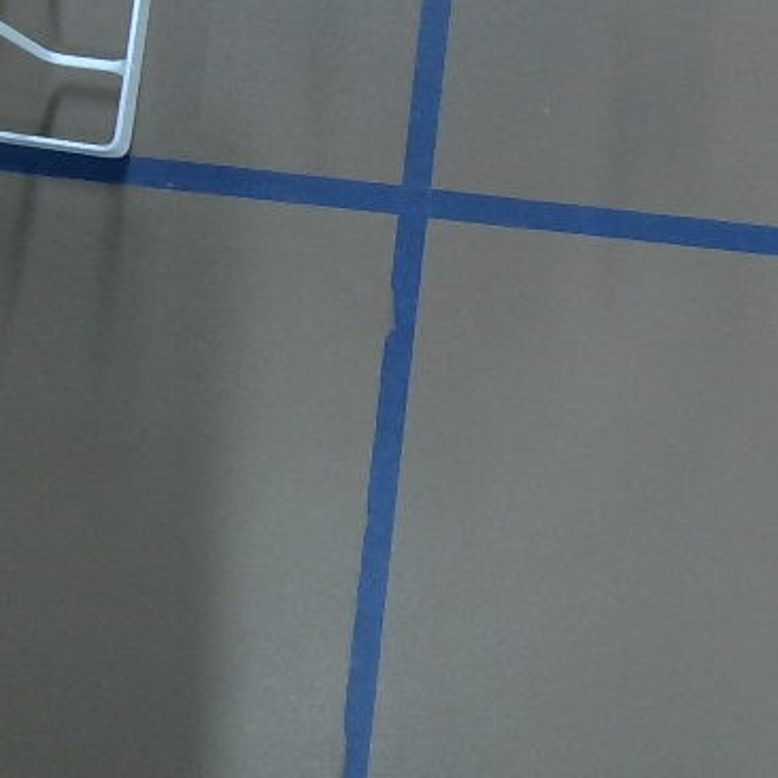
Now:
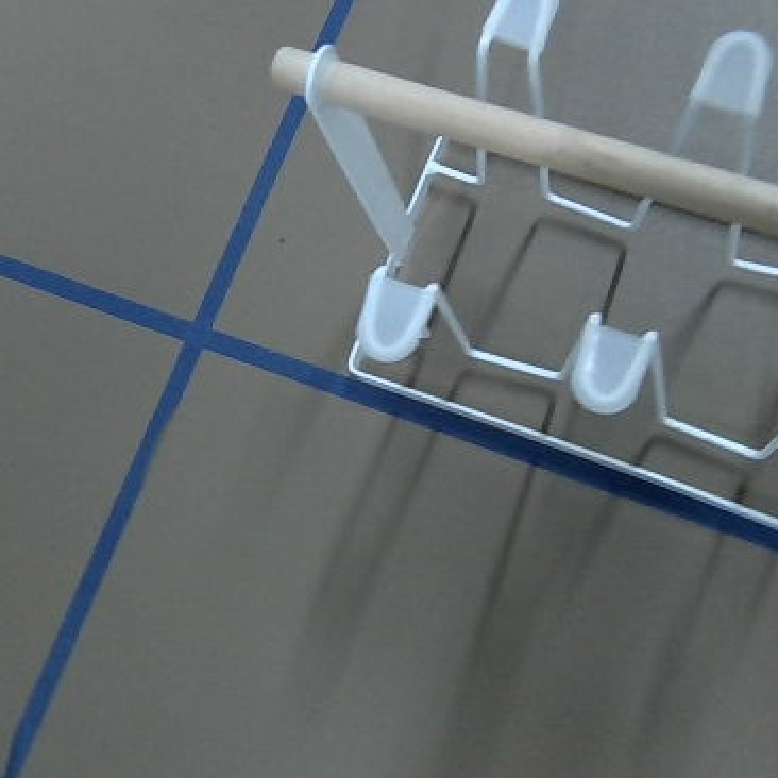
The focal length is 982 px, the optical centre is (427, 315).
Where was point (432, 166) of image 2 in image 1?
out of view
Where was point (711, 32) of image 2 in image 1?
out of view
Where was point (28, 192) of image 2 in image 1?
out of view
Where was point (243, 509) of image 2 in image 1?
out of view
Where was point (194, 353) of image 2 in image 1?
out of view
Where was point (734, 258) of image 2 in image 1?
out of view
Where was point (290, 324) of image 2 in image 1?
out of view
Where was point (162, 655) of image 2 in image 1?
out of view
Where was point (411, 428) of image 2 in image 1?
out of view
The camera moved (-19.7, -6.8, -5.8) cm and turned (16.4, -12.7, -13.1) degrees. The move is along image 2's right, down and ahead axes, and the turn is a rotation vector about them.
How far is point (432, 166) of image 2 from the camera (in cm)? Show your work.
Match in image 1: out of view, so can't triangulate
Depth by eye ~ 46.4 cm
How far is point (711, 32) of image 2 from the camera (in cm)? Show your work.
Match in image 1: out of view, so can't triangulate
Depth by eye ~ 46.9 cm
